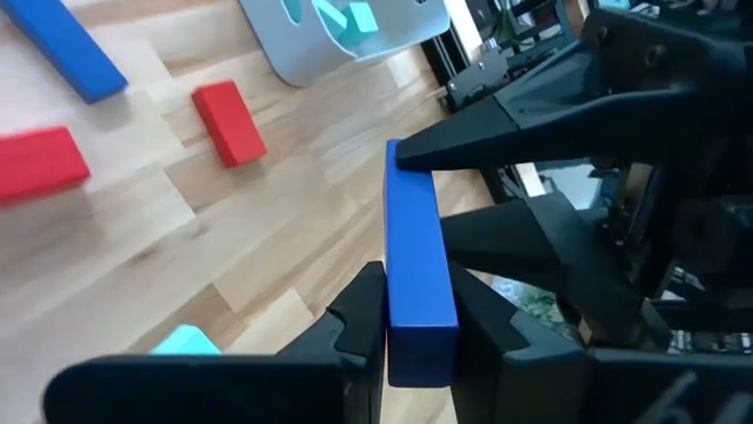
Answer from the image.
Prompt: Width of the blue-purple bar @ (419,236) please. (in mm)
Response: 15

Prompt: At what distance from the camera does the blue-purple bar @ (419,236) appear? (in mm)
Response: 97

